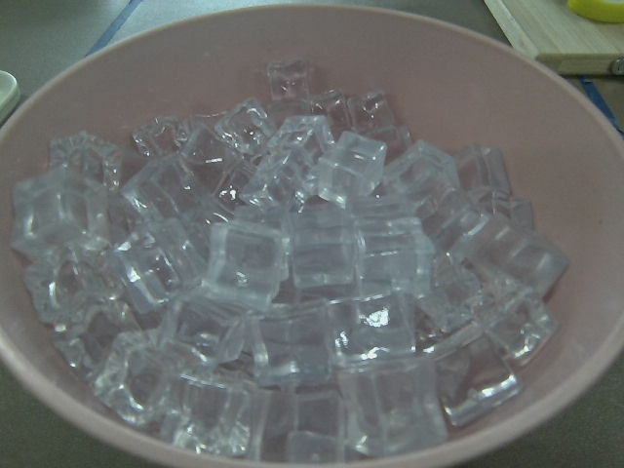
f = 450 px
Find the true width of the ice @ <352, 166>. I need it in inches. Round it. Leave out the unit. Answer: 1
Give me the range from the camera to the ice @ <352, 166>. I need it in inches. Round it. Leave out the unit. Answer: 7
